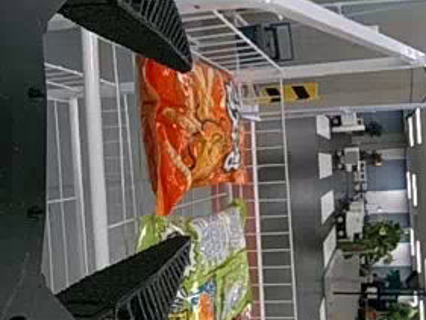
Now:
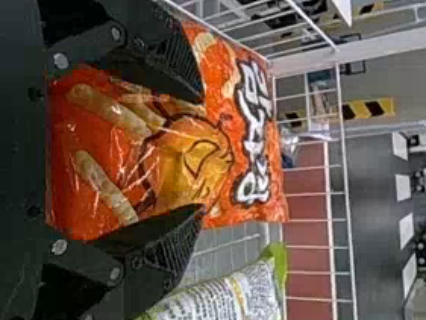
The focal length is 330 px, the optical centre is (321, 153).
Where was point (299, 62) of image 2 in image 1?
[253, 76]
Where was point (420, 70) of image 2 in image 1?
[342, 60]
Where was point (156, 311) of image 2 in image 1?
[192, 224]
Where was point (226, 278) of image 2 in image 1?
[218, 213]
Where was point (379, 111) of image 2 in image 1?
[305, 95]
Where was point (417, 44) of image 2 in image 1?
[331, 72]
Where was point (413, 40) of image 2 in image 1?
[328, 69]
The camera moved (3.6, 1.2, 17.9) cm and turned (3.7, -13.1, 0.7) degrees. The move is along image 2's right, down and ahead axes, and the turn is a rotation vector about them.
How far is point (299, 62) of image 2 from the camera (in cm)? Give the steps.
Same point in image 1: (253, 76)
Lens distortion: small
Without the rotation = (253, 76) rotated by (-3.7, 13.1, -0.7) degrees = (329, 100)
Disparity in y = 100 - 62 = 38 px
Pixels from centre = 100 - 153 = -53 px
Depth = (focal length * move down - pixels from centre * move ahead) / disparity = (330 * 1.2 - (-53) * 17.9) / 38 = (396 - (-948.7)) / 38 = 1344.7 / 38 = 35.4 cm
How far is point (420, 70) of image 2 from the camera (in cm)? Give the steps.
Same point in image 1: (342, 60)
Lens distortion: small
Without the rotation = (342, 60) rotated by (-3.7, 13.1, -0.7) degrees = (418, 79)
Disparity in y = 79 - 70 = 9 px, too small to triangulate
Estimated depth: about 189.3 cm
